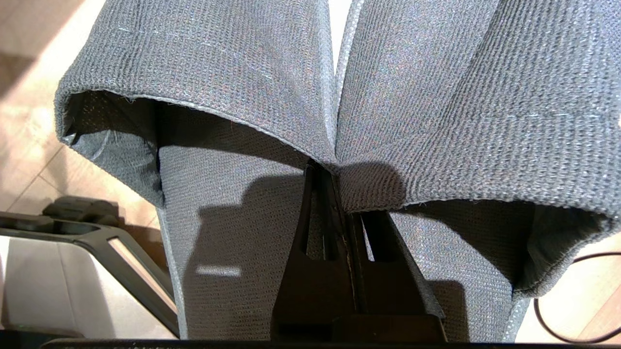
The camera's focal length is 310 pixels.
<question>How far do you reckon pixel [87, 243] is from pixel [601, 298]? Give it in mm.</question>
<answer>The estimated distance from pixel [601, 298] to pixel [87, 243] is 897 mm.</answer>
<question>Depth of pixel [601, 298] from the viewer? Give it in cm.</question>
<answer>Seen from the camera, pixel [601, 298] lies at a depth of 63.0 cm.</answer>
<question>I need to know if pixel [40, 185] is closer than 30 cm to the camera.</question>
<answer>No.</answer>
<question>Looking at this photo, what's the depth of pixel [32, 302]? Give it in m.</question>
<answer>From the lens, pixel [32, 302] is about 0.320 m away.</answer>
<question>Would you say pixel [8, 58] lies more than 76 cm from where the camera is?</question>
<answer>No.</answer>
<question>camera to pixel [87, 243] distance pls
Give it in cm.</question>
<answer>The depth of pixel [87, 243] is 32.9 cm.</answer>
